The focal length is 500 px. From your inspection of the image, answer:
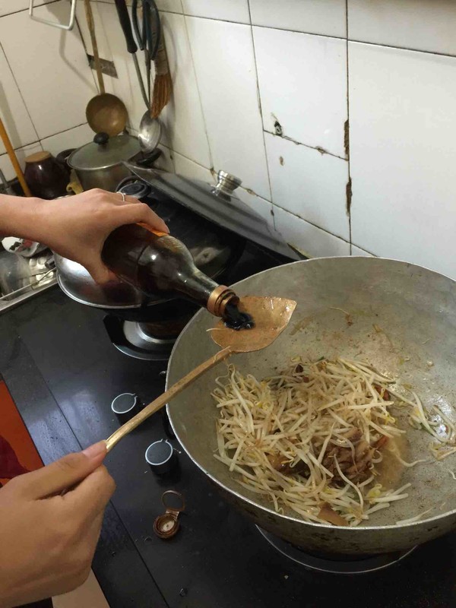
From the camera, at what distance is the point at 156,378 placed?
979mm

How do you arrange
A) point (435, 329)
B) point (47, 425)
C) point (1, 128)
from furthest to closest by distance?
point (1, 128) > point (47, 425) > point (435, 329)

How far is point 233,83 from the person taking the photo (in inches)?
39.2

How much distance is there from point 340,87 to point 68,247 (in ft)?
1.58

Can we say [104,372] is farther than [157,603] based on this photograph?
Yes

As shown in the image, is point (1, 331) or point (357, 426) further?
point (1, 331)

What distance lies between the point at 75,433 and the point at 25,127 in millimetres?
1055

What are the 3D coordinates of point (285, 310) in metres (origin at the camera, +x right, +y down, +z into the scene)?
(0.08, 0.01, 0.69)

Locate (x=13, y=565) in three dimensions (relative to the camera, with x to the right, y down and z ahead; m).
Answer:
(-0.20, 0.25, 0.47)

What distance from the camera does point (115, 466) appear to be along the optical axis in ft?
2.75

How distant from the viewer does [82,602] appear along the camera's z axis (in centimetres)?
72

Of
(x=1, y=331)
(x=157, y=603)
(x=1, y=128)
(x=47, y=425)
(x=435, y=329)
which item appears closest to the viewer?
(x=157, y=603)

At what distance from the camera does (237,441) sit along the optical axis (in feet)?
2.43

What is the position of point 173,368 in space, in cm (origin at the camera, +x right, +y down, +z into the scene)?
(-8, 9, 70)

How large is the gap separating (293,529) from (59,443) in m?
0.53

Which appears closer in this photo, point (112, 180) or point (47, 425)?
point (47, 425)

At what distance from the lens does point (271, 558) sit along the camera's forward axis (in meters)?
0.69

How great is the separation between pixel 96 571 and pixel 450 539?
50cm

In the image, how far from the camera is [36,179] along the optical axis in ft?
4.89

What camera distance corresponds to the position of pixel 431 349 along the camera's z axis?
797 mm

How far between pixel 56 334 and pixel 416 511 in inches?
32.4

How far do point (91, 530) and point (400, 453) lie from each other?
456 mm

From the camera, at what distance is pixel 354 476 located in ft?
2.32
